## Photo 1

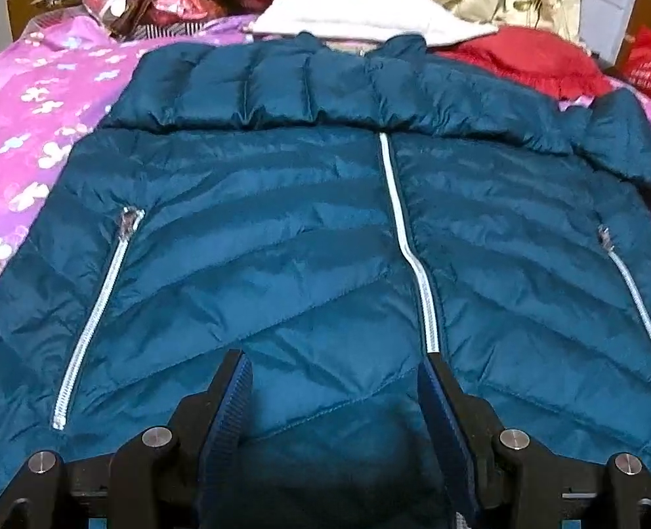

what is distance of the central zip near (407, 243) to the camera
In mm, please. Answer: 231
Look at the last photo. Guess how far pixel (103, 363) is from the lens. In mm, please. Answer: 172
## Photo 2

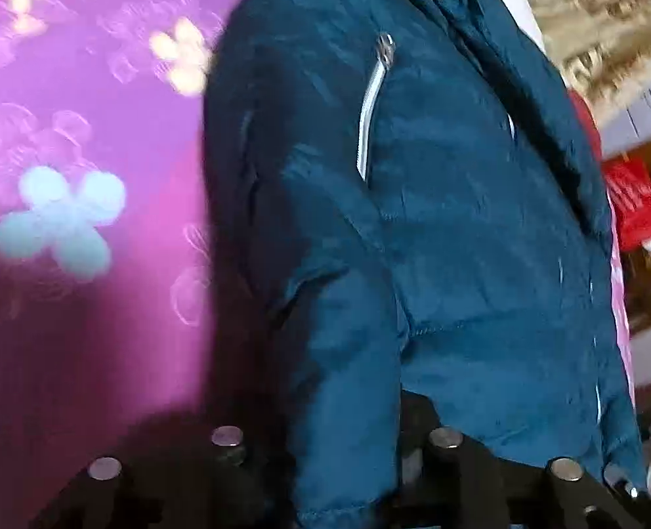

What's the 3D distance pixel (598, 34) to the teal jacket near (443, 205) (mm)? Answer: 1150
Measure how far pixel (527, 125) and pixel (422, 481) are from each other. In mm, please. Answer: 361
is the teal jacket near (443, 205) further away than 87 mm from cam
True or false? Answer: true
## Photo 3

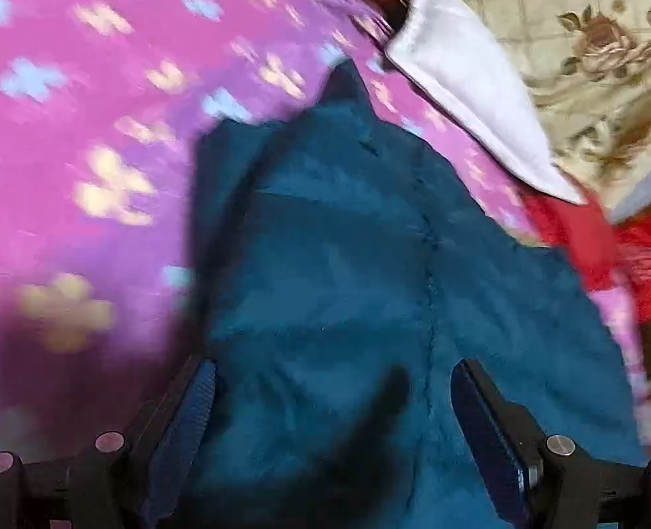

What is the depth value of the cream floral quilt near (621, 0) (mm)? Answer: 572
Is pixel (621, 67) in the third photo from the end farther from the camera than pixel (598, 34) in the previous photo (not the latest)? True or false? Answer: true
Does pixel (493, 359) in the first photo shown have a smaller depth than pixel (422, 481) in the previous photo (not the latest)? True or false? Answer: false
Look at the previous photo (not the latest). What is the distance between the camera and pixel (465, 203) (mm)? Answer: 209
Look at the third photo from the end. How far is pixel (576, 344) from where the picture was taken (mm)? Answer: 183
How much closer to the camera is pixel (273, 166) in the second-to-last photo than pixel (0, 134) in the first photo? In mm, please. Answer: 246
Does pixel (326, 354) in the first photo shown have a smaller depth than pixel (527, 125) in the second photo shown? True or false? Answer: true
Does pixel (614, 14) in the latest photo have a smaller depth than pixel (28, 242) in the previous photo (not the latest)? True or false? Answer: false
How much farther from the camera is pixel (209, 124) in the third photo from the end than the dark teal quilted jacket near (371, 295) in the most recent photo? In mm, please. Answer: 159
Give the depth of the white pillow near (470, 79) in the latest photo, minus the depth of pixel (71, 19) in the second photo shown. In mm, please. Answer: 412
